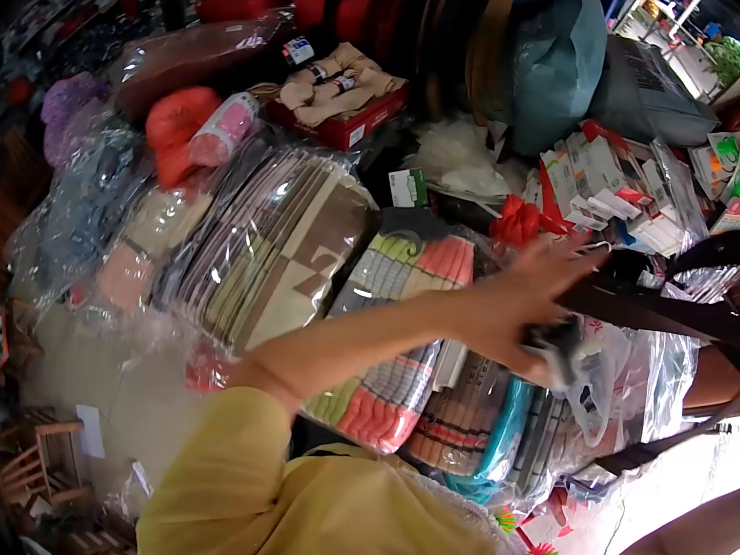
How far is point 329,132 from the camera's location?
539mm

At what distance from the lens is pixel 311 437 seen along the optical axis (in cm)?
54.0

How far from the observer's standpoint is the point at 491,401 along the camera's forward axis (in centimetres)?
45.8

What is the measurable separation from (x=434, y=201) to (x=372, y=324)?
0.453 m

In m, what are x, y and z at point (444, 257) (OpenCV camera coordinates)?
(0.114, -0.031, 0.485)

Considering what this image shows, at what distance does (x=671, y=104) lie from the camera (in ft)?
1.373

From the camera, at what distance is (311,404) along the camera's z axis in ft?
1.349

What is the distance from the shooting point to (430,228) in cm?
47.0

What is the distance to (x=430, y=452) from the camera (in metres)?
0.467

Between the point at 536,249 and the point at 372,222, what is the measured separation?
30.6 cm

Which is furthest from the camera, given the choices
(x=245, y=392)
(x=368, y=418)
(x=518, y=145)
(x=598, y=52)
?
(x=518, y=145)

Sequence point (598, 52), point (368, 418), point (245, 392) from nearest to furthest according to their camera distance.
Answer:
point (245, 392) < point (368, 418) < point (598, 52)

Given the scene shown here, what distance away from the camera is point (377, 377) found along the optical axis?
0.428 meters

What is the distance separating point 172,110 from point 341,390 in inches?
24.65

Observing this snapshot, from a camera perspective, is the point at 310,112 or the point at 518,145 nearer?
the point at 310,112

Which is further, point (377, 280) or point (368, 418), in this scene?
point (377, 280)

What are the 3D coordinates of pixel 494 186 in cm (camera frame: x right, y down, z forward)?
(29.5, -22.0, 71.1)

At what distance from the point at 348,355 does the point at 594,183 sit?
562mm

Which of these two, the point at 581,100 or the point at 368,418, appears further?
the point at 581,100

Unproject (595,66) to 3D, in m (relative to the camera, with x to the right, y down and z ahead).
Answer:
(0.454, -0.455, 0.443)

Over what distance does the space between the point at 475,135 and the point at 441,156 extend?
13.5cm

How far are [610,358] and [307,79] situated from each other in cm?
81.4

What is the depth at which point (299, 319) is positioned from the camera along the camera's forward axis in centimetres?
45.8
